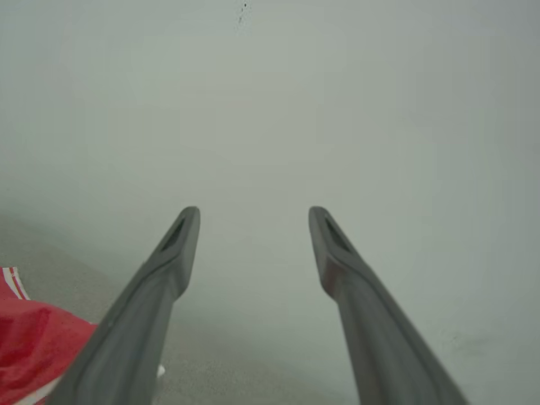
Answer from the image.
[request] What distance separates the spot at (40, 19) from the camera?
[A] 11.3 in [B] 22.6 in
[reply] [B]
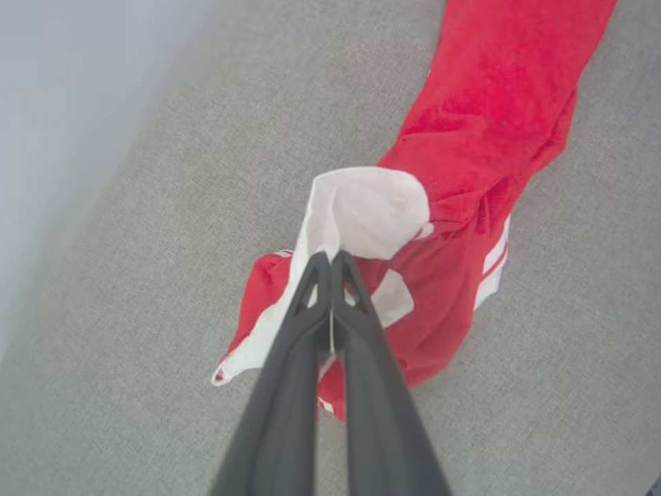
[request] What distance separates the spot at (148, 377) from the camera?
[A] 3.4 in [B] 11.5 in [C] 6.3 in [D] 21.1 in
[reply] [B]
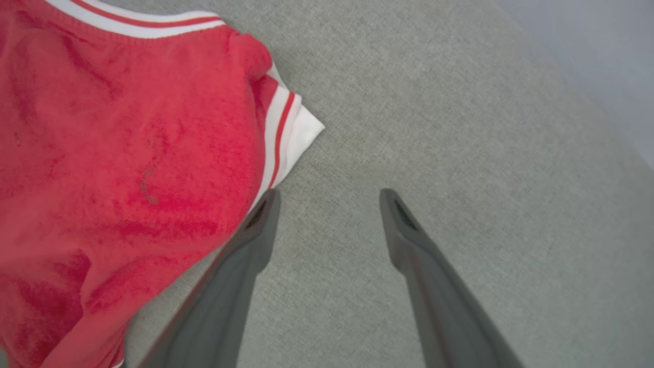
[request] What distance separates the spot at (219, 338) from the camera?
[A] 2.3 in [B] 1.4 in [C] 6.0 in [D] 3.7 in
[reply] [A]
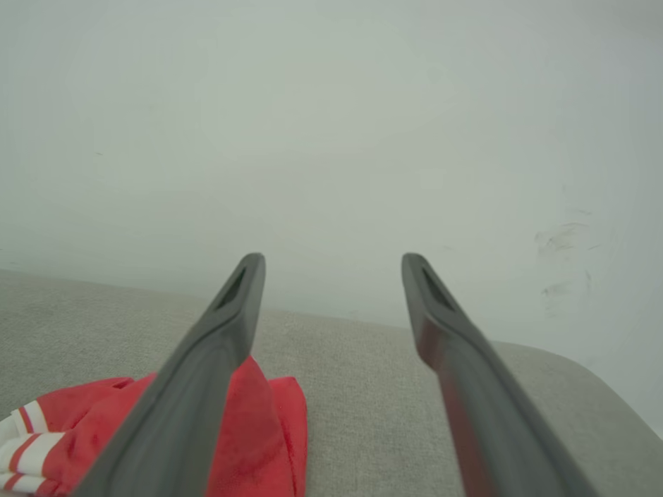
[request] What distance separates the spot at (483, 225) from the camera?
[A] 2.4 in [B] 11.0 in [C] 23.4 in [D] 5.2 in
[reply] [C]
